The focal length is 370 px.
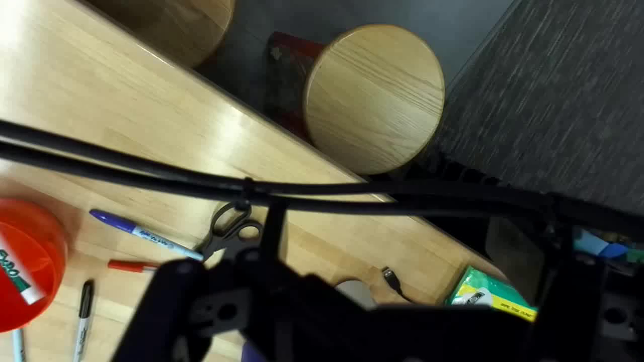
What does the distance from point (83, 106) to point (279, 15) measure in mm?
1131

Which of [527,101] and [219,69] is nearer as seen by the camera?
[219,69]

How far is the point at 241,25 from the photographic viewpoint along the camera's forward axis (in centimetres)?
136.3

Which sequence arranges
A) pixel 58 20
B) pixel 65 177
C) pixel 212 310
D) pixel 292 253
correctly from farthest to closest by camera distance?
1. pixel 292 253
2. pixel 65 177
3. pixel 58 20
4. pixel 212 310

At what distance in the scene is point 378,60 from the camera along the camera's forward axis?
31.55 inches

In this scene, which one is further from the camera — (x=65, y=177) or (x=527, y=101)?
(x=527, y=101)

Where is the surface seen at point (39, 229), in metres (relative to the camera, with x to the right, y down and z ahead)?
(-0.291, 0.049, 0.381)

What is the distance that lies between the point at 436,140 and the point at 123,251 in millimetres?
1481

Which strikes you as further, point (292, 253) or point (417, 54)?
point (417, 54)

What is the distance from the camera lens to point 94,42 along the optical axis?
1.237 ft

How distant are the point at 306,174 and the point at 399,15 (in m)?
1.241

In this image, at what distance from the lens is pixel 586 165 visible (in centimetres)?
193.6

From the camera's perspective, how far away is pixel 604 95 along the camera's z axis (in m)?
1.808

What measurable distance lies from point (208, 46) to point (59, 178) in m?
0.405

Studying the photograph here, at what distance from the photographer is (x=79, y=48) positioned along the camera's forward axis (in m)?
0.376

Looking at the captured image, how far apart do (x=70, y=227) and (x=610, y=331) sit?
505mm

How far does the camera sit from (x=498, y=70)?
5.393 feet

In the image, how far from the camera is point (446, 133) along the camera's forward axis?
169.6cm

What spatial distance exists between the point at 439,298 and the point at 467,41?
132.0cm

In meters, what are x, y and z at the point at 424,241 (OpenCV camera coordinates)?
(0.158, 0.093, 0.572)

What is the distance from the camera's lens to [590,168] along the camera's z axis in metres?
1.951

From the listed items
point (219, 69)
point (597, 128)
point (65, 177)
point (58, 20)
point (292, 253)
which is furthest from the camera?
point (597, 128)

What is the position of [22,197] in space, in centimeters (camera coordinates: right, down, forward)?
(-33.6, 1.7, 41.4)
